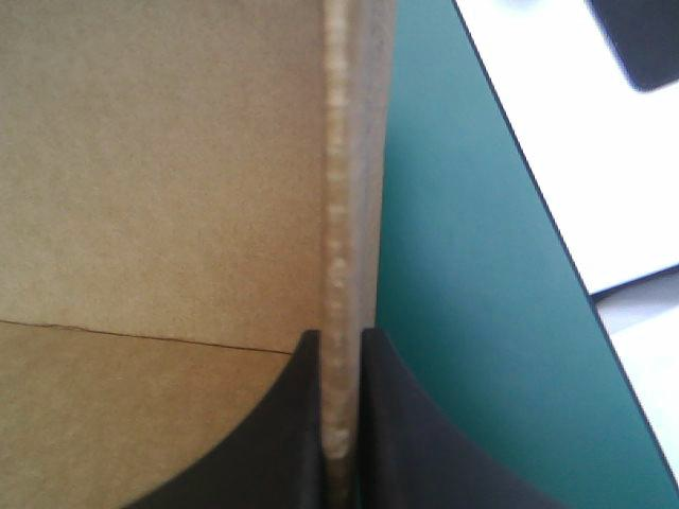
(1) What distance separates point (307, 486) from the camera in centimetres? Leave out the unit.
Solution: 6.4
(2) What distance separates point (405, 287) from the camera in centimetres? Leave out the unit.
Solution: 28.6
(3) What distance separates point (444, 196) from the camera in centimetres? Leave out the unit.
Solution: 29.0
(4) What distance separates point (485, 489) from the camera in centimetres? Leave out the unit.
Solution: 6.4
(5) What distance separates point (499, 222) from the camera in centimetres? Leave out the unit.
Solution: 28.4
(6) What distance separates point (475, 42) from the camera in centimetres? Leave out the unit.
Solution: 30.4
